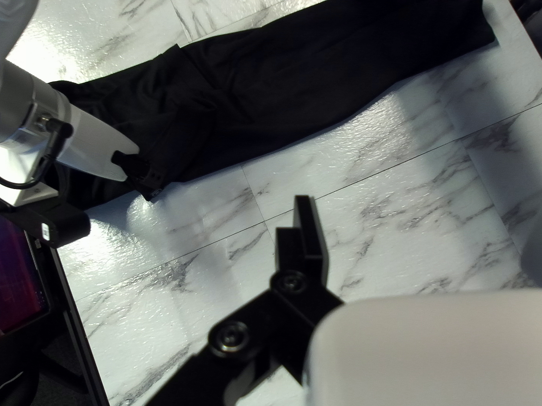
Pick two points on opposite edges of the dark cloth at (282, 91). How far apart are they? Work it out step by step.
Actual span: about 18.4 cm
Opposite edges: (263, 27), (297, 140)
Apparent span = sqrt((297 - 263)^2 + (140 - 27)^2) = 118 px
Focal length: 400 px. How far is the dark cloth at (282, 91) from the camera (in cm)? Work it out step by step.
Distance = focal length * actual span / apparent span = 400 * 18.4 / 118 = 62.4 cm
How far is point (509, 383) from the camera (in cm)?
6.3
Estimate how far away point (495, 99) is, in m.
0.57
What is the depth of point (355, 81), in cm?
58.1
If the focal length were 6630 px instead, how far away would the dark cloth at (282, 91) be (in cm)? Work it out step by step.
Distance = focal length * actual span / apparent span = 6630 * 18.4 / 118 = 1033.8 cm
